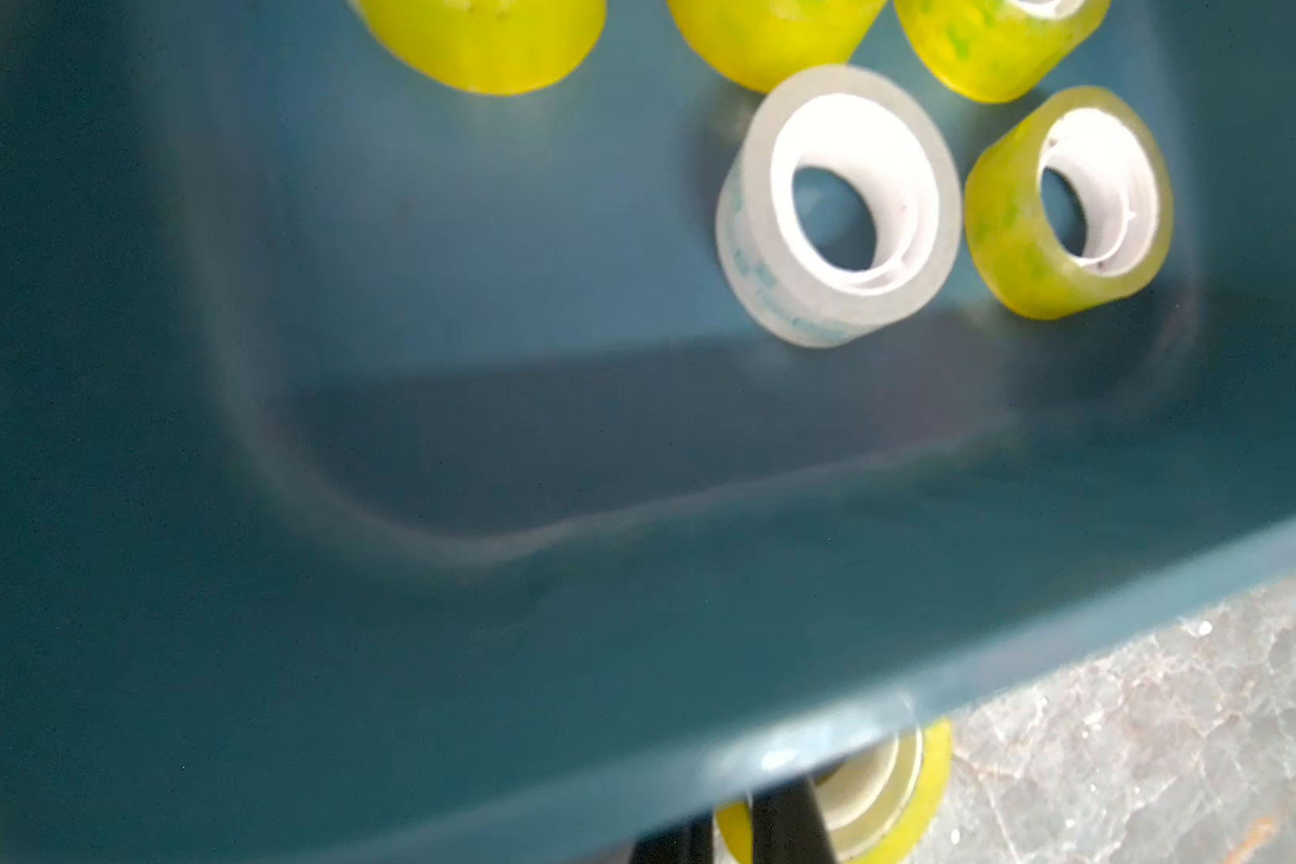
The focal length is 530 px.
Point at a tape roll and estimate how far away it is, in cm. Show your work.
Location: (837, 118)
Endpoints: (718, 250), (949, 155)
Size in pixels = sqrt((949 - 718)^2 + (250 - 155)^2) = 250 px
True size ≈ 5.1 cm
Distance from the camera = focal length * true size / size in pixels = 530 * 5.1 / 250 = 10.8 cm
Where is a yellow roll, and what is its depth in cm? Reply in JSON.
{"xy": [989, 43], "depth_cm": 12.2}
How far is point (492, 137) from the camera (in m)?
0.100
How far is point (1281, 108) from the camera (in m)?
0.127
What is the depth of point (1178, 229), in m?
0.145
